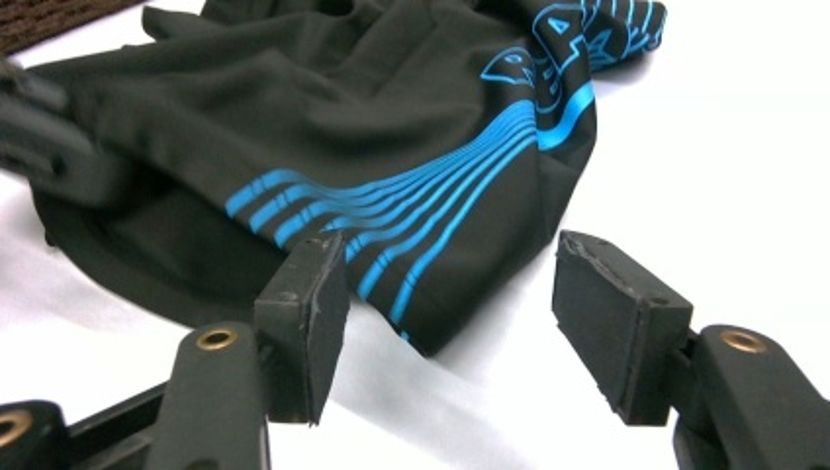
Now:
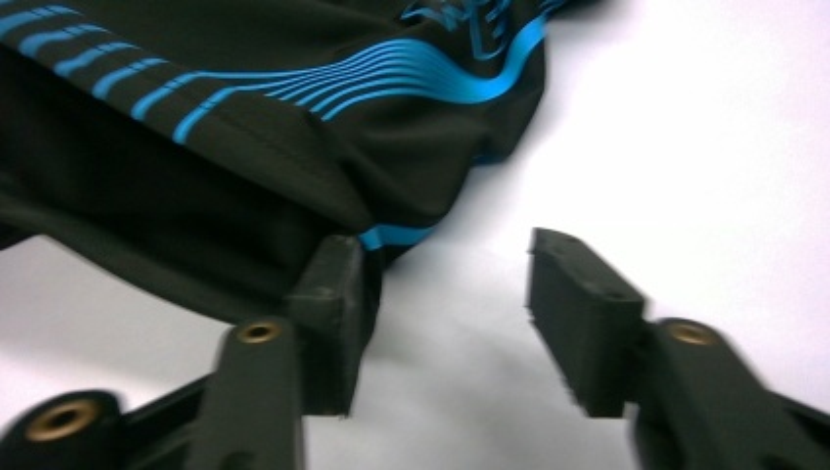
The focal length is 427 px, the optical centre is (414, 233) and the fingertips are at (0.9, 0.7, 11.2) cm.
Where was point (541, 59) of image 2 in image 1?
[593, 117]
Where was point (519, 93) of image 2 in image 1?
[574, 143]
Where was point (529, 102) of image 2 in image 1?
[583, 154]
